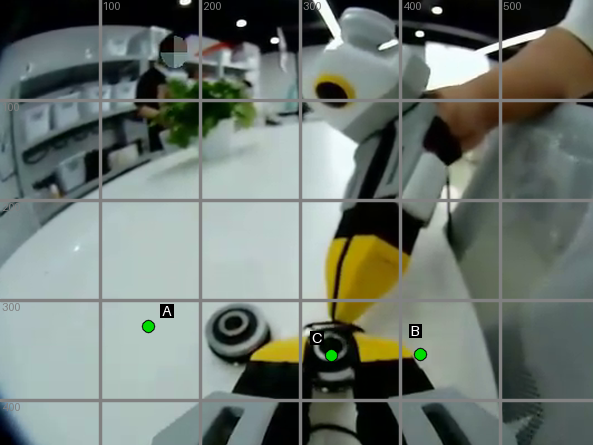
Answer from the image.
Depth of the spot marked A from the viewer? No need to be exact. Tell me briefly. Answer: Roughly 161 millimeters.
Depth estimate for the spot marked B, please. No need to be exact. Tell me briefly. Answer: That's 119 millimeters.
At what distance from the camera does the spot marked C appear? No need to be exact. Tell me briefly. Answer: Estimated at 116 millimeters.
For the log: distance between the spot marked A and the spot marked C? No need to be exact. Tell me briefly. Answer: The distance is about 154 millimeters.
